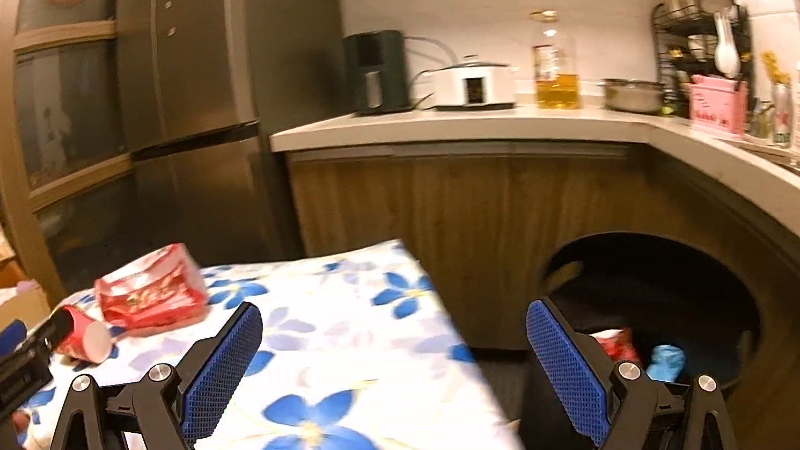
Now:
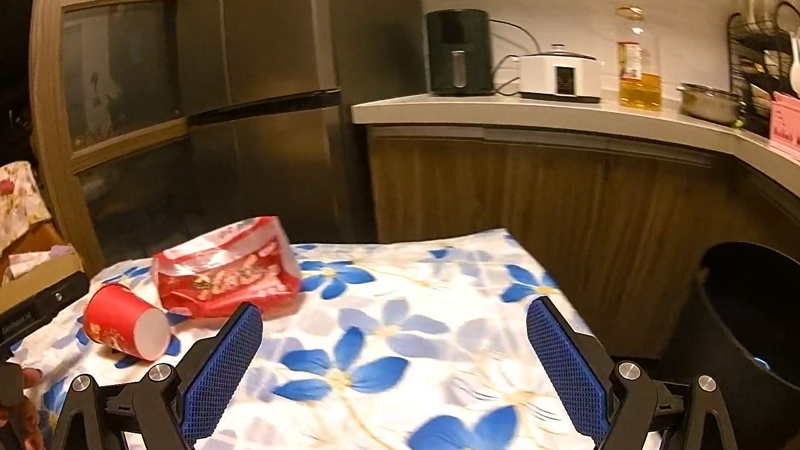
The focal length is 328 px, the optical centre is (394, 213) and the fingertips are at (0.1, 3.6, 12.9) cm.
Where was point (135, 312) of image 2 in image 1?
[82, 326]
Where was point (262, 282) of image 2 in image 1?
[175, 297]
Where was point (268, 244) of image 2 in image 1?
[178, 266]
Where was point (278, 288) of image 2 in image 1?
[186, 301]
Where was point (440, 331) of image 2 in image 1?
[308, 331]
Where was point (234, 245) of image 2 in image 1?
[154, 269]
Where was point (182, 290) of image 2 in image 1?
[117, 306]
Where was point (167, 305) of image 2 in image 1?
[108, 319]
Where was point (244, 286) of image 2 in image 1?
[162, 301]
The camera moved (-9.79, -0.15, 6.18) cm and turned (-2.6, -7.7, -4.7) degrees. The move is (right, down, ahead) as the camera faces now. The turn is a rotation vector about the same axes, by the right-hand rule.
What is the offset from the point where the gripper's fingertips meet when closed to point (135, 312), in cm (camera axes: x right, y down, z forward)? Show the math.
Match in image 1: (82, 326)
Lens distortion: too large to triangulate
Depth by eye ~ 21.6 cm
Right of the camera ~ -23.4 cm
Down from the camera ~ 8.9 cm
Offset = (right, down, depth) - fingertips = (-23.4, 8.9, 21.6) - (0.1, 3.6, 12.9) = (-23.5, 5.3, 8.7) cm
Would closing now pinch that exact spot? no
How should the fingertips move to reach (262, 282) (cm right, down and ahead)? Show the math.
Match in image 1: (175, 297)
Lens distortion: too large to triangulate
Depth by eye ~ 29.6 cm
Right of the camera ~ -12.8 cm
Down from the camera ~ 6.8 cm
Offset = (right, down, depth) - fingertips = (-12.8, 6.8, 29.6) - (0.1, 3.6, 12.9) = (-12.9, 3.2, 16.7) cm
Would closing now pinch that exact spot? no
